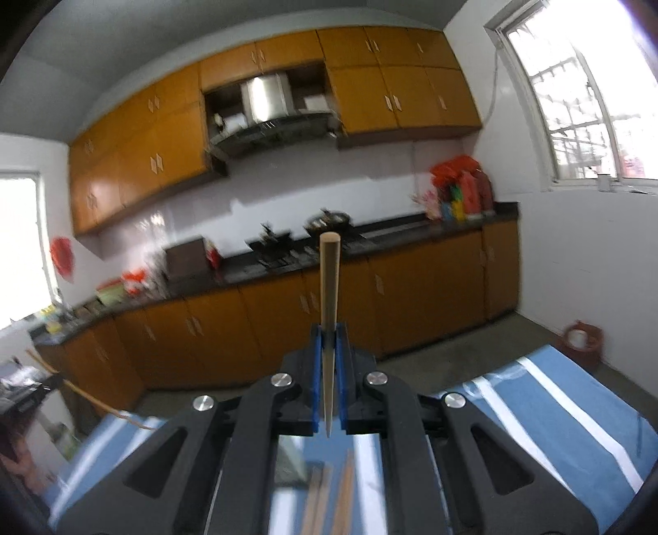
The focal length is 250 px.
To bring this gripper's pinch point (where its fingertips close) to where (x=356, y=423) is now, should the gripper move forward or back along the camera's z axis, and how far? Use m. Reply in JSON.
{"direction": "back", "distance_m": 0.064}

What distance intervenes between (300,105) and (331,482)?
2.199 meters

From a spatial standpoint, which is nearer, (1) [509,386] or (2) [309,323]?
(1) [509,386]

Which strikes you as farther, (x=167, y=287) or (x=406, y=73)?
(x=167, y=287)

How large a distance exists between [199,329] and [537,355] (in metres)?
1.670

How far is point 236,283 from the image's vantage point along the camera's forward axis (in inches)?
54.84

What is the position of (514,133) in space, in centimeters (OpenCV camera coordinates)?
(125.8, -91.5, 117.3)

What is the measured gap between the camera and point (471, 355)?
1358 mm

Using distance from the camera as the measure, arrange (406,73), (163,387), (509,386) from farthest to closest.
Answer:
(163,387) → (406,73) → (509,386)

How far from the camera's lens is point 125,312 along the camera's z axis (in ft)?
4.512

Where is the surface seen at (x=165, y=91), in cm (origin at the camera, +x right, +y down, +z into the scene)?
(-124.1, -135.3, 126.8)

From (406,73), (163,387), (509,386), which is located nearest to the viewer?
(509,386)

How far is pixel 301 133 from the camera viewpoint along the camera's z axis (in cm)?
158.6

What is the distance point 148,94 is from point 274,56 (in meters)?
1.050

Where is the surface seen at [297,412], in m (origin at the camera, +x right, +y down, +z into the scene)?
(-0.009, 0.043, 0.068)

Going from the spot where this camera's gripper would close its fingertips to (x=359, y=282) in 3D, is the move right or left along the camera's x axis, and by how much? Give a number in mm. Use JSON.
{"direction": "right", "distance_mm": 180}

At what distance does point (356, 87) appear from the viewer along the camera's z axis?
4.551ft

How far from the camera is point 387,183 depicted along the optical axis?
1888 mm

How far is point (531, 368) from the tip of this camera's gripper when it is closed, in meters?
0.559

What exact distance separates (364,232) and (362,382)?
6.246 feet

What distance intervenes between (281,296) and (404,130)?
1.400 m

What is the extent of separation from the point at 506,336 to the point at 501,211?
93.6 cm

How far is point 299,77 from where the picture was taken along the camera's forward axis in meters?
1.516

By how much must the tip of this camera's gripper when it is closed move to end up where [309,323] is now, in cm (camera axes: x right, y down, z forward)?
(-11.2, 28.5, 134.1)

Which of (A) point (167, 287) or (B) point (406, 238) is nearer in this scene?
(B) point (406, 238)

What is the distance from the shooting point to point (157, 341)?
143.3 centimetres

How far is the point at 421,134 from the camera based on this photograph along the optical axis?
5.433ft
